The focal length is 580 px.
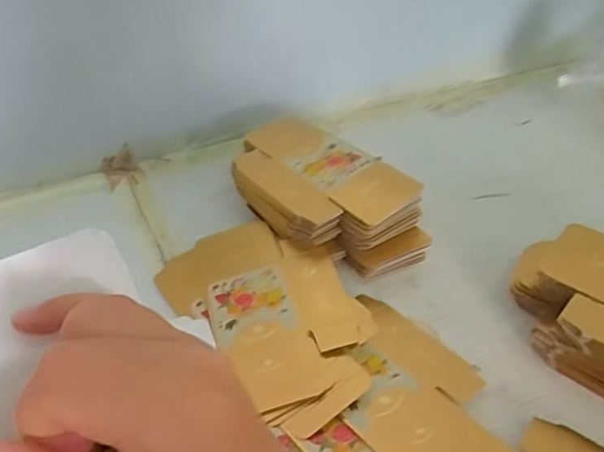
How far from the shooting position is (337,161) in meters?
0.552

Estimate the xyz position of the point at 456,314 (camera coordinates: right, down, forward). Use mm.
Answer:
(127, 73, 482)

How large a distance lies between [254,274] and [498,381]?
206 mm

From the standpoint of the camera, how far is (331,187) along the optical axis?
0.528 m

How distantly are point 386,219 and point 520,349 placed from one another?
14.9 centimetres

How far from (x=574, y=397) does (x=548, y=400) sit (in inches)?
0.79

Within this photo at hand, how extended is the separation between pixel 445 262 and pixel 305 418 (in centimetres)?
20.9

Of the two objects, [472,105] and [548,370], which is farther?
[472,105]

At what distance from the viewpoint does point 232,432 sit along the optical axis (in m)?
0.153

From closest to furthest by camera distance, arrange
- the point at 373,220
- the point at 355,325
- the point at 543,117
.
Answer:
the point at 355,325, the point at 373,220, the point at 543,117

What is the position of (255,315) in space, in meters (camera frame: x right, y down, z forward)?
(-0.037, 0.070, 0.458)

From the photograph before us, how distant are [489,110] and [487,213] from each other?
24.7cm

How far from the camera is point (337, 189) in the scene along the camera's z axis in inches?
20.67

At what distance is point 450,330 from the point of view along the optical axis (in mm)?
468

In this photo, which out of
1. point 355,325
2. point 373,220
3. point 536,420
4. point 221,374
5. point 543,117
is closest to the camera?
point 221,374

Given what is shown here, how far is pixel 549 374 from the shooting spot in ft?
1.423

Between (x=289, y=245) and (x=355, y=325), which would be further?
(x=289, y=245)

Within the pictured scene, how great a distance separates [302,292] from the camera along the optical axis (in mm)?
468

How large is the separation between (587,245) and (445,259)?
0.119 meters

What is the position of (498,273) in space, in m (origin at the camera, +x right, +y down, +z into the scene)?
(0.176, 0.043, 0.524)

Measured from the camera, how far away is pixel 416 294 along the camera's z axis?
0.497 meters

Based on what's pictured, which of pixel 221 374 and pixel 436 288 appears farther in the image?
pixel 436 288

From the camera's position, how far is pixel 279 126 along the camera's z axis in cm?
60.9
